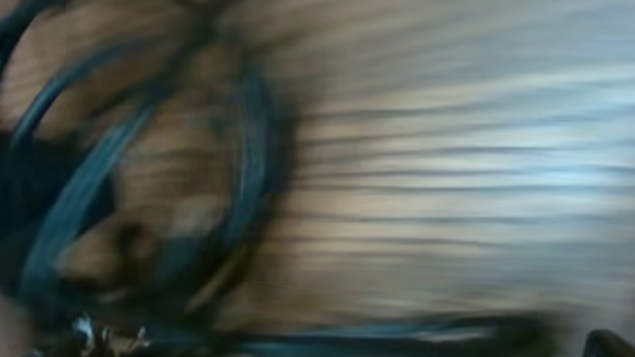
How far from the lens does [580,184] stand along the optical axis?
0.569 feet

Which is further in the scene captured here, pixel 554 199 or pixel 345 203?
pixel 345 203

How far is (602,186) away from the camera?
0.559 ft

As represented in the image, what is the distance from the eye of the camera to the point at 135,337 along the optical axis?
9.25 inches

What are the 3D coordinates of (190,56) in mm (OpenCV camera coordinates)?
(-51, -50, 244)

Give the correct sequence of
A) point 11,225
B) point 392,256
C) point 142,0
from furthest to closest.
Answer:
point 142,0 > point 392,256 > point 11,225

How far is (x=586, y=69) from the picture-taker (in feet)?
0.567

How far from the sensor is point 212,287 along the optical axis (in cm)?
23.5

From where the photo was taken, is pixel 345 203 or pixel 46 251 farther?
pixel 345 203

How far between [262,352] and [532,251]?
4.11 inches

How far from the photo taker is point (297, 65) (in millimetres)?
220

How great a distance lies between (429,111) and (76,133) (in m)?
0.160

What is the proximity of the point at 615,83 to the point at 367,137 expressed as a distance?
8.1 cm

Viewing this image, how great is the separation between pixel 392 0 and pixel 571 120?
7.3 cm

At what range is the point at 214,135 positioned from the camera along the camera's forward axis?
0.236 metres

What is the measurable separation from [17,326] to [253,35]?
175mm

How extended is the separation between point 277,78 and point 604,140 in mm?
116

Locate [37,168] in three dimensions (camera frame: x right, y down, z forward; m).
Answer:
(-0.074, -0.003, 0.163)

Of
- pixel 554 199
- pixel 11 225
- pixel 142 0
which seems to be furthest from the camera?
pixel 142 0

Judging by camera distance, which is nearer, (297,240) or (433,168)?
(433,168)

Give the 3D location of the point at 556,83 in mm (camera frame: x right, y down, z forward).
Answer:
(73, -29, 177)

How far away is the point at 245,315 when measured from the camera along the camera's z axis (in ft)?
0.747

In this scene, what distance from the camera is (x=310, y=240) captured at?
8.50 inches
